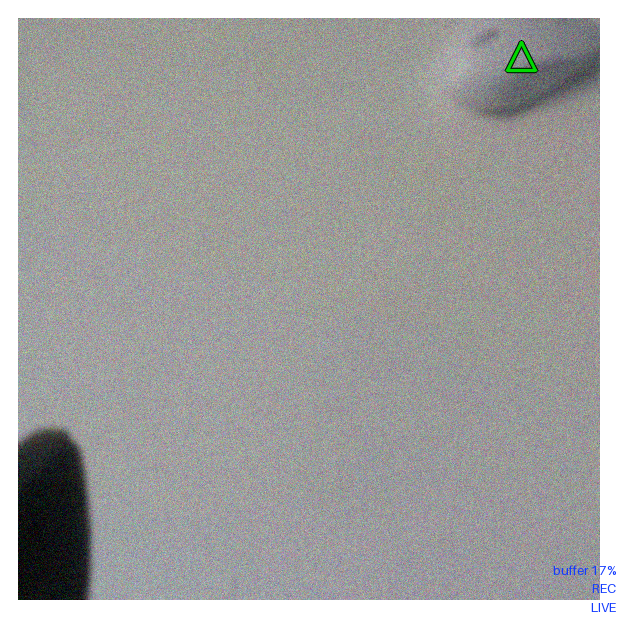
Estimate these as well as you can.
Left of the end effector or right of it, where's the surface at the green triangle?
Easy: right.
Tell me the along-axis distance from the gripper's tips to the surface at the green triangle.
41.9cm from the fingertips.
